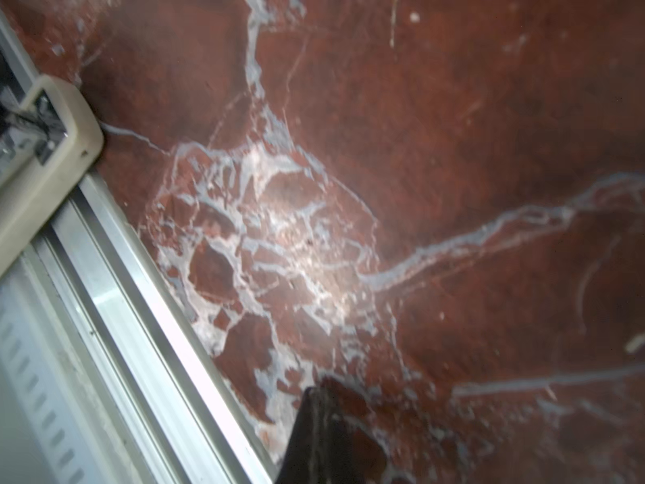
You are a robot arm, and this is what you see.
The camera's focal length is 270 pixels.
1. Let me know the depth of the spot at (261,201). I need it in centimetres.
10.2 centimetres from the camera.
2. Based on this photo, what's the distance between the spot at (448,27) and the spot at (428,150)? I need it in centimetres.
Roughly 3.3 centimetres in a straight line.
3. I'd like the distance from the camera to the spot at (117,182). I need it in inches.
About 4.9 inches.
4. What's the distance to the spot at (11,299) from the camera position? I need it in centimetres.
Close to 15.2 centimetres.
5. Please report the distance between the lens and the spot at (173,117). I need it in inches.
It's about 4.5 inches away.
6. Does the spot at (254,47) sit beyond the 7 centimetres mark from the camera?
yep
